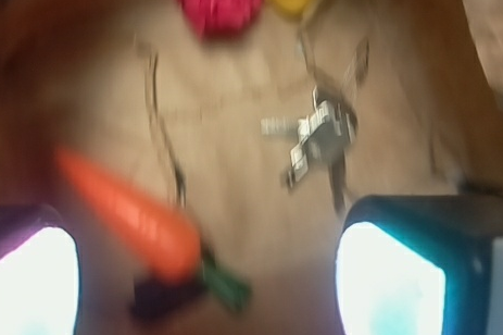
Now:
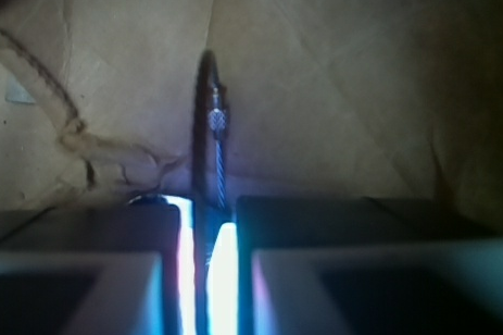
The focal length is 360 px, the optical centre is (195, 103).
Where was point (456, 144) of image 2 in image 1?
[439, 110]
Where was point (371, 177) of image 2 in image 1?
[405, 116]
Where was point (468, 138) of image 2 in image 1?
[443, 108]
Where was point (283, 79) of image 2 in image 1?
[381, 73]
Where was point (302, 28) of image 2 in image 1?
[392, 58]
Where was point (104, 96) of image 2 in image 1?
[323, 60]
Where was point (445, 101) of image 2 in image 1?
[438, 94]
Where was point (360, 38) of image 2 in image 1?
[412, 66]
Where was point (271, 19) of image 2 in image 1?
[382, 52]
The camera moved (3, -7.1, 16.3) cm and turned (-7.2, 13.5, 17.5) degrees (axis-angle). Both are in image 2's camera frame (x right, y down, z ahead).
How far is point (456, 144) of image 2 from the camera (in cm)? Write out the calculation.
Same point in image 1: (439, 110)
Lens distortion: too large to triangulate
Depth ≈ 7.6 cm
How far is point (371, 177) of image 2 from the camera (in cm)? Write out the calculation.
Same point in image 1: (405, 116)
Lens distortion: too large to triangulate
Depth ≈ 8.3 cm
